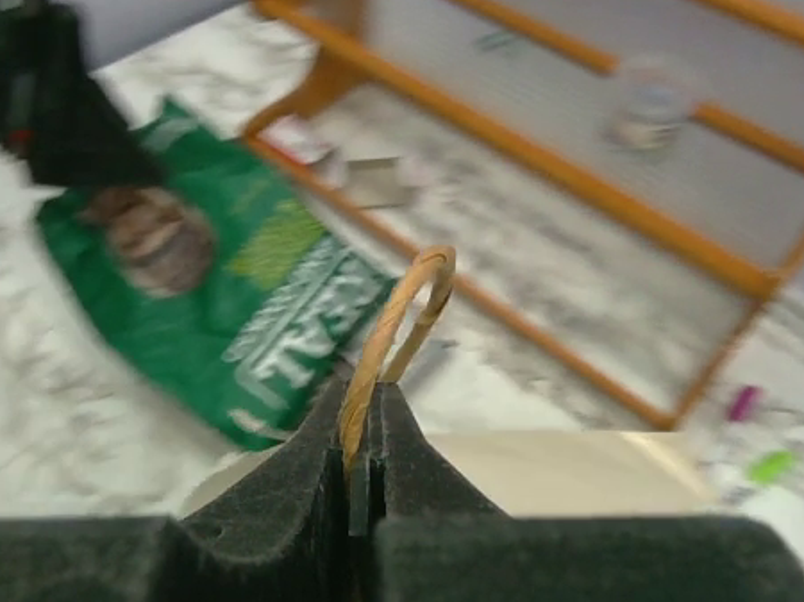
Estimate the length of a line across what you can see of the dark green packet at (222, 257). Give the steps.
True size ≈ 17.8 cm
Edges: (127, 359), (290, 186)
Size in the image = √((290 − 127)² + (359 − 186)²) = 238 px
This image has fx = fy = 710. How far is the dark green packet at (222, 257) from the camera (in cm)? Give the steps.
Depth = focal length × true size / size in the image = 710 × 17.8 / 238 = 53.1 cm
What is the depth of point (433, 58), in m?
0.58
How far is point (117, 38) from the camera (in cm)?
84.2
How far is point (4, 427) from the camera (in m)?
0.55
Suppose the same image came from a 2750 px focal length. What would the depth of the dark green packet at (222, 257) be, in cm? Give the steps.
Depth = focal length × true size / size in the image = 2750 × 17.8 / 238 = 205.7 cm
